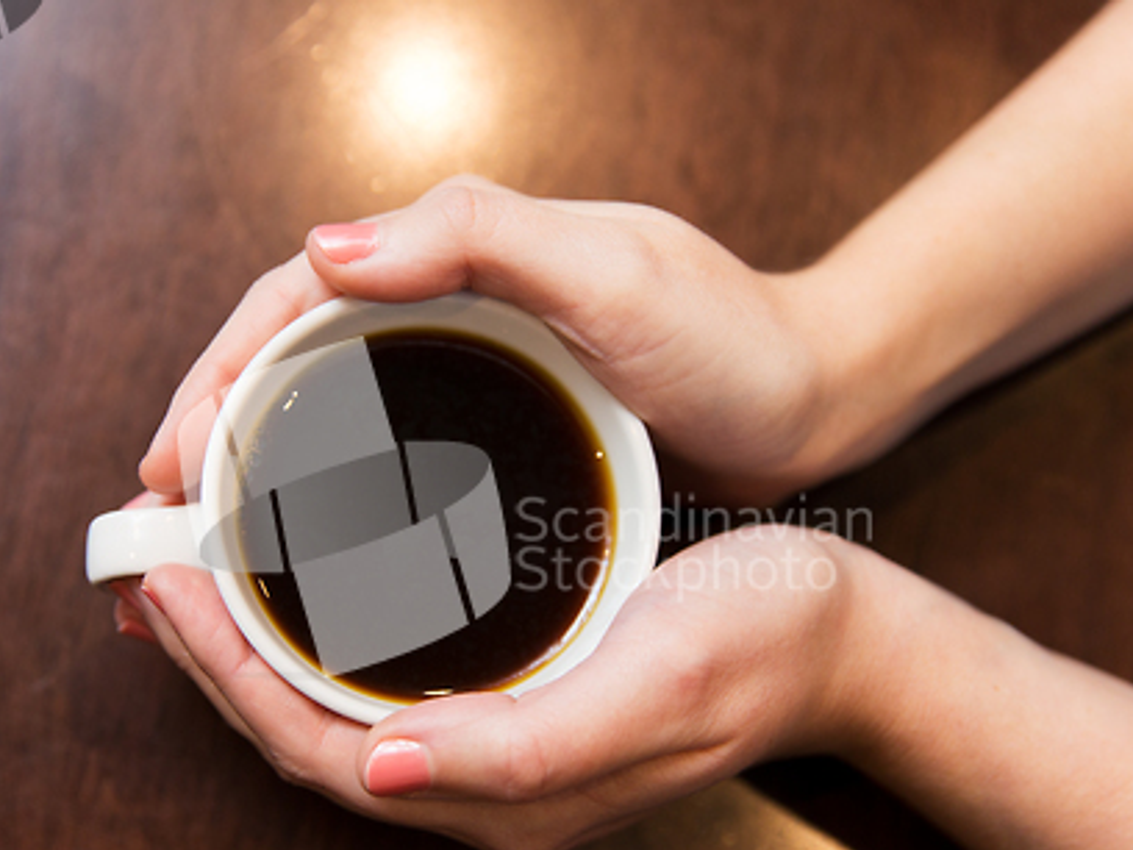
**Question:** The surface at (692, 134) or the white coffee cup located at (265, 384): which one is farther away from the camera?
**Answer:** The surface at (692, 134).

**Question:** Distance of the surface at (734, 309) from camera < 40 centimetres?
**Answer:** Yes.

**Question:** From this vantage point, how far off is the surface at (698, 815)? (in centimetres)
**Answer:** About 31.2 centimetres.

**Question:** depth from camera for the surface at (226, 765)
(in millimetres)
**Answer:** About 307 millimetres.

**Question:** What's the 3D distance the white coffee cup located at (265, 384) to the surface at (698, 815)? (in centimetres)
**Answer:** About 15.5 centimetres.

